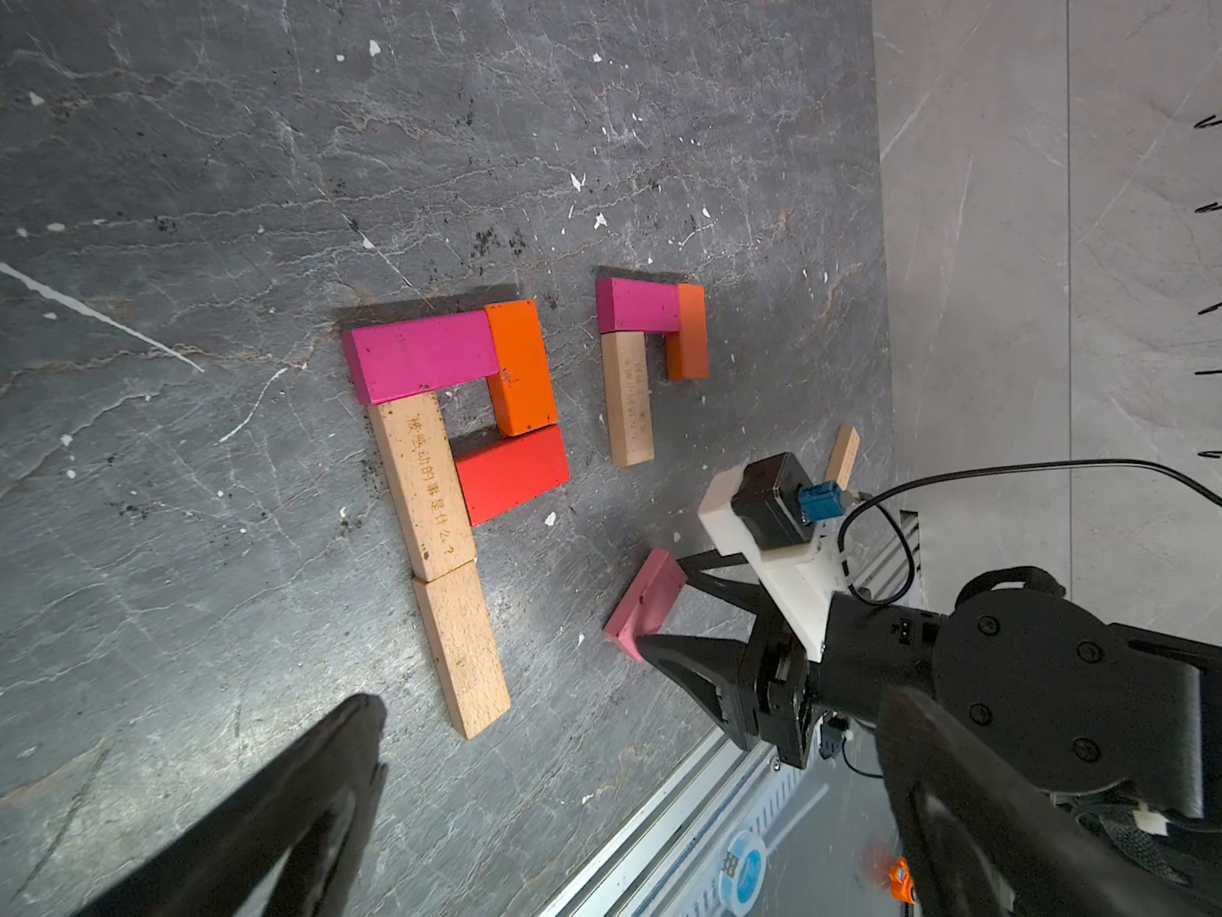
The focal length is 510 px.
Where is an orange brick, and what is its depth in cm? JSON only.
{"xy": [521, 390], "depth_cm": 24.8}
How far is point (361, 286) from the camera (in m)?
0.21
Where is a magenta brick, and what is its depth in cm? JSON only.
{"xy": [424, 354], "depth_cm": 21.5}
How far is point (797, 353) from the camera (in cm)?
48.3
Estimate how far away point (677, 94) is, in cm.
35.1
